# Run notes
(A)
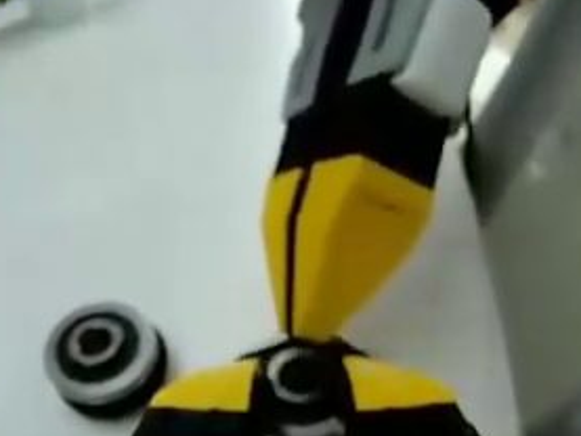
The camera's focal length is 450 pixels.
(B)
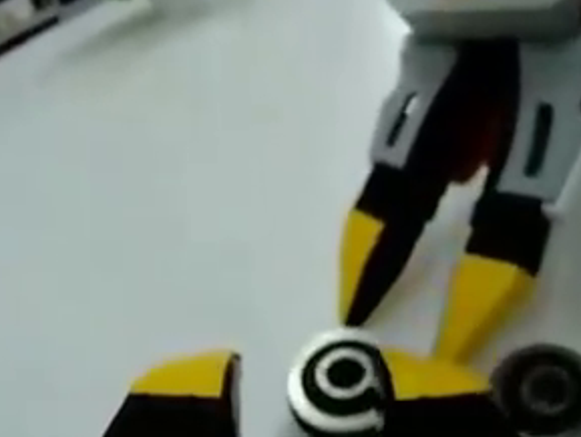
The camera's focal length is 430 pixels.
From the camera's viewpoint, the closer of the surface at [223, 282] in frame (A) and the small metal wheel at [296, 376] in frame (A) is the small metal wheel at [296, 376] in frame (A).
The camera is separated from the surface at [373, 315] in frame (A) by 16.9 cm.
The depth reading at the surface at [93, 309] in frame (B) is 20.3 cm.
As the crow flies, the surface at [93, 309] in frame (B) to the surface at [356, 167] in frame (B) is 17.1 cm.
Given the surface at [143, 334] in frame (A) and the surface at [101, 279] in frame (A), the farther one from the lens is the surface at [101, 279] in frame (A).
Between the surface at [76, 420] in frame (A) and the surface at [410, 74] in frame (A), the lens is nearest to the surface at [410, 74] in frame (A).
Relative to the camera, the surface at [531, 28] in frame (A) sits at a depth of 22.2 cm.
